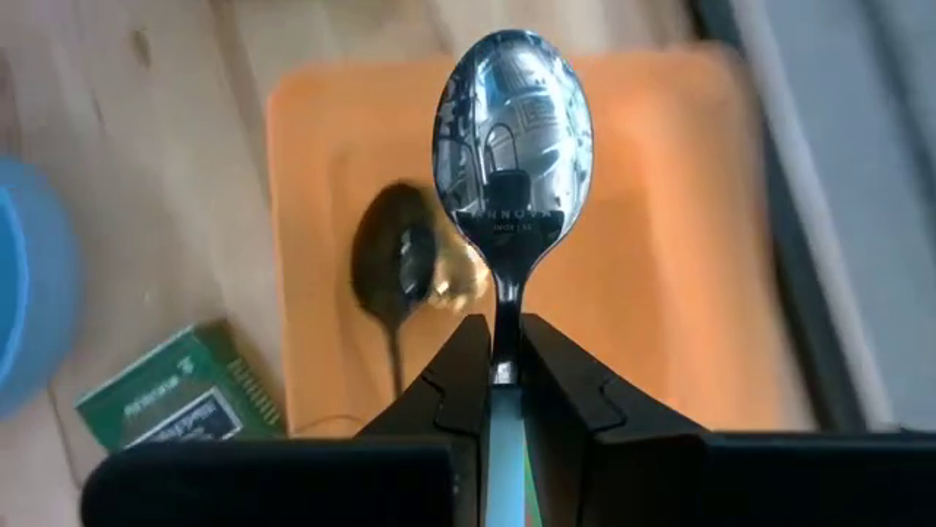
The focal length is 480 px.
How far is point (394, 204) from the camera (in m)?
0.224
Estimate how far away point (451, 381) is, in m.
0.073
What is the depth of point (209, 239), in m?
0.233
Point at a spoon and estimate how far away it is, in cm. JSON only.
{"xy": [512, 131], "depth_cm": 8.8}
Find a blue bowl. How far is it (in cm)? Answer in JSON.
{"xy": [37, 236], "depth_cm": 16.6}
